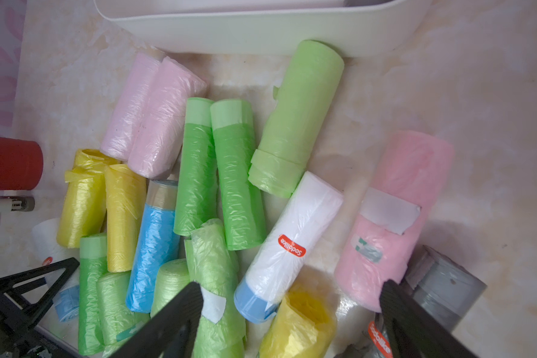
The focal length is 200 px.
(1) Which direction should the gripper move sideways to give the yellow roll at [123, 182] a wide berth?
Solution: right
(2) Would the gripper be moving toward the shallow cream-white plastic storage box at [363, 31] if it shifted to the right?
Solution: Yes.
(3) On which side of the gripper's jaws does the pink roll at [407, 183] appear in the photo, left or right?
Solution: right
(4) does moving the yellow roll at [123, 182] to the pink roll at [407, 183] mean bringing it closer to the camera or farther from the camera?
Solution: closer
